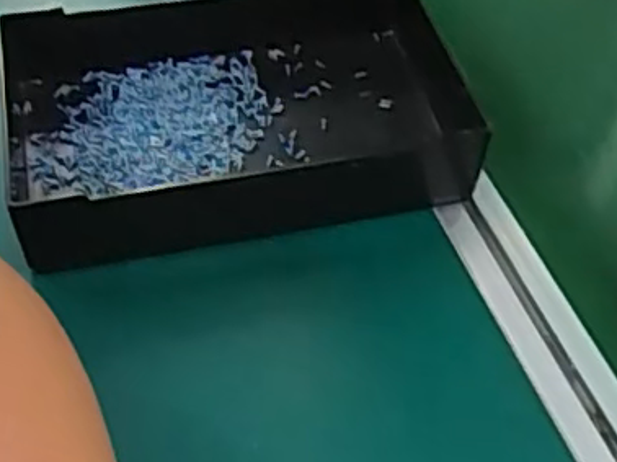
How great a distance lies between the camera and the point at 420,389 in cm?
48.4

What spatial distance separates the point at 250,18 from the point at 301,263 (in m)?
0.177

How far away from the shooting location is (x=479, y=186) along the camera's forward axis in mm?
553

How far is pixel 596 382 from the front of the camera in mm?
479

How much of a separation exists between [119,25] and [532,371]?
31.7 centimetres

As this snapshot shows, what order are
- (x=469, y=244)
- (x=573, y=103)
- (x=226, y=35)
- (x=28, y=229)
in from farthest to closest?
(x=573, y=103) > (x=226, y=35) > (x=469, y=244) > (x=28, y=229)

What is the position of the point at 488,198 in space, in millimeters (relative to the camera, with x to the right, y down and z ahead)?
(106, -19, 555)

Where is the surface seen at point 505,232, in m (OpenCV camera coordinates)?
(0.112, 0.001, 0.541)

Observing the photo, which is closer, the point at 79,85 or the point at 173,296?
the point at 173,296

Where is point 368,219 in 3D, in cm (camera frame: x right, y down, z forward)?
(3.3, -0.6, 52.8)

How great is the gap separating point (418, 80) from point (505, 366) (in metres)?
0.211

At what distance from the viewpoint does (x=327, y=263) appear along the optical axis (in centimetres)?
50.9

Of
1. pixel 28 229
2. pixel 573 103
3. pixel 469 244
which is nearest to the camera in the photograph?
pixel 28 229

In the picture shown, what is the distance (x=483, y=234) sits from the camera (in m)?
0.541

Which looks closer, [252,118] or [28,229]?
[28,229]

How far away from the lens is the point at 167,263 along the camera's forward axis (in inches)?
19.59

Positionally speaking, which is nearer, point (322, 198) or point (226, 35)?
point (322, 198)

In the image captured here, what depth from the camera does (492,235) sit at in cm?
54.1

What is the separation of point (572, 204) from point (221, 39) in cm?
80.9

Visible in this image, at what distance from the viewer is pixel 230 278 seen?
50.0cm

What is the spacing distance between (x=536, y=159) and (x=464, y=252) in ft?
2.786

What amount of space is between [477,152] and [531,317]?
0.094 meters

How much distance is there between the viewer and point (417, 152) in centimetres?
50.1
